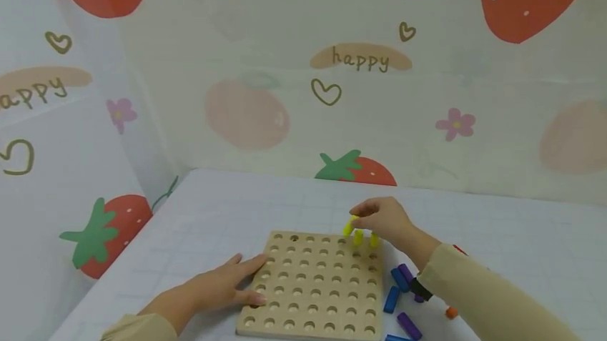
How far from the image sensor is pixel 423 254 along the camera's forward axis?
45.2 centimetres

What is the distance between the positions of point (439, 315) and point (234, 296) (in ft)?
0.923

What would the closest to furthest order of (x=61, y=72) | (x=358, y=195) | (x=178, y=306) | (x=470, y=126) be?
(x=178, y=306)
(x=61, y=72)
(x=470, y=126)
(x=358, y=195)

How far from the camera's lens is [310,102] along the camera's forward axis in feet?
2.158

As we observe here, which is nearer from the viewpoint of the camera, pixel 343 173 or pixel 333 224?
pixel 333 224

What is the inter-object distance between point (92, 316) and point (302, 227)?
1.059ft

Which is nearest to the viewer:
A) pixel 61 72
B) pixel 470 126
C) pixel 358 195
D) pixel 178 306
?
pixel 178 306

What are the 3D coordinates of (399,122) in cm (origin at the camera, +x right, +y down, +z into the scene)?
(17.4, -9.7, 64.6)

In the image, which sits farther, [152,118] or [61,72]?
[152,118]

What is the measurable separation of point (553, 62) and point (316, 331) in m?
0.558

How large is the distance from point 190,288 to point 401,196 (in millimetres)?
440

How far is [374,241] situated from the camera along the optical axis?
0.585m

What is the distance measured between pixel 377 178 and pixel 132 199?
451 mm

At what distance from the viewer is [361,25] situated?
21.57 inches

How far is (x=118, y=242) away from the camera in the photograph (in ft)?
2.250

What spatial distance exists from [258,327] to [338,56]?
1.498 feet

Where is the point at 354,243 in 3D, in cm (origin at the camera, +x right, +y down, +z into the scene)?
(8.4, 13.1, 58.8)

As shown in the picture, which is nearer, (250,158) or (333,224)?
(333,224)

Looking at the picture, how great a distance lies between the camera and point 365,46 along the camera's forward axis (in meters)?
0.568

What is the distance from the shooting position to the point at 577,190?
0.635 m

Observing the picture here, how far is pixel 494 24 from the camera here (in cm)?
50.6

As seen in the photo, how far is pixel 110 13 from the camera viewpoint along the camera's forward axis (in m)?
0.618

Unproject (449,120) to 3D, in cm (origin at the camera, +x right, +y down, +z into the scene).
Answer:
(25.9, -10.0, 62.3)
